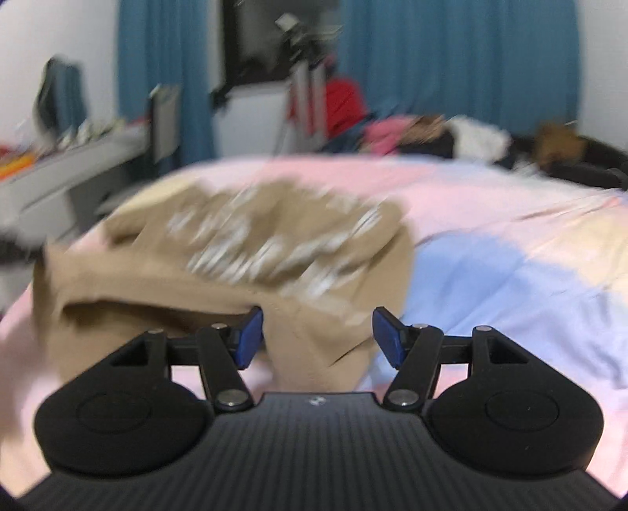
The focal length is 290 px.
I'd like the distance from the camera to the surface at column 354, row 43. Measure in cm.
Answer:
It's 126.3 centimetres away.
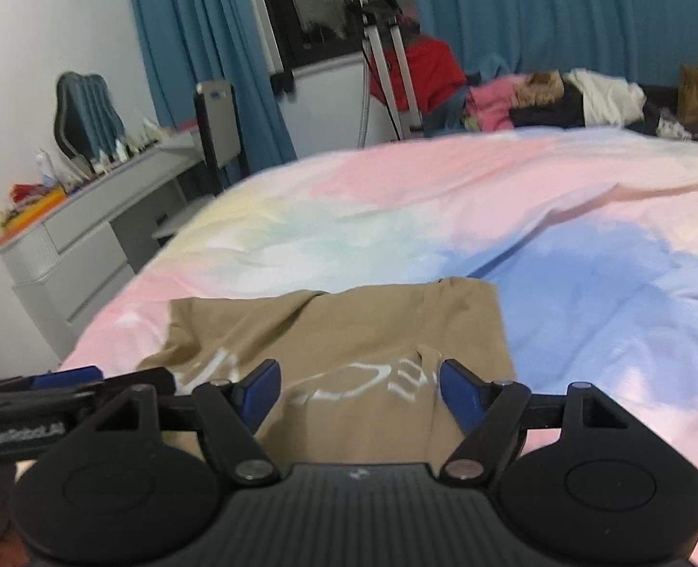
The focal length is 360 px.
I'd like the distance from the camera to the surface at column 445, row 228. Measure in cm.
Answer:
It's 38.5 centimetres away.
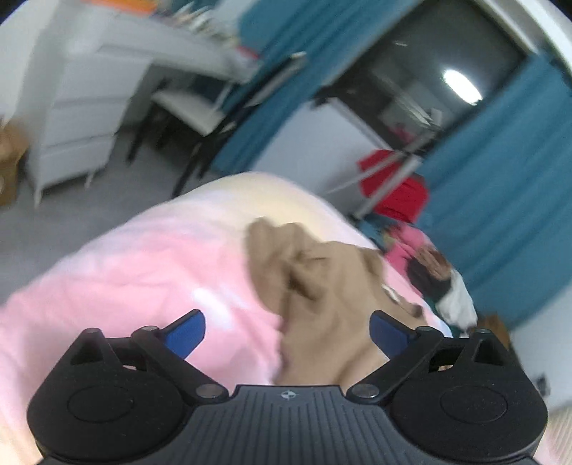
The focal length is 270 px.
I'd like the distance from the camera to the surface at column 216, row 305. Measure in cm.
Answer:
It's 24.6 centimetres away.
